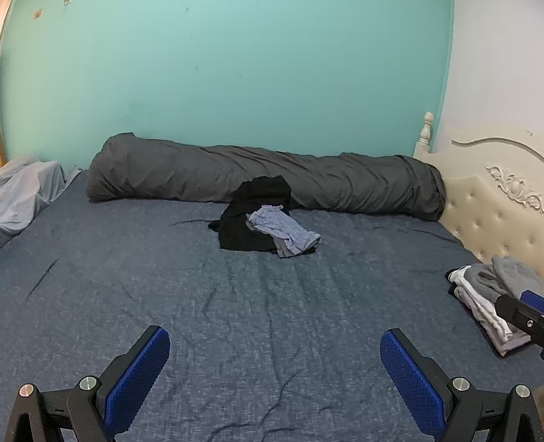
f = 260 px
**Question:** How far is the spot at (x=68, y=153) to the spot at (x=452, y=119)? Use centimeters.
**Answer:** It's about 214.9 centimeters.

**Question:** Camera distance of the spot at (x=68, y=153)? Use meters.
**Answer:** 1.113 meters.

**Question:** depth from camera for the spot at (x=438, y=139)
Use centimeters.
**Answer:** Looks like 123.0 centimeters.

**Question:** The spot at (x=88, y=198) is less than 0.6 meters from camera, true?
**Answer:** Nope

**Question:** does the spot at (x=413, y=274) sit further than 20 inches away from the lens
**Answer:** Yep

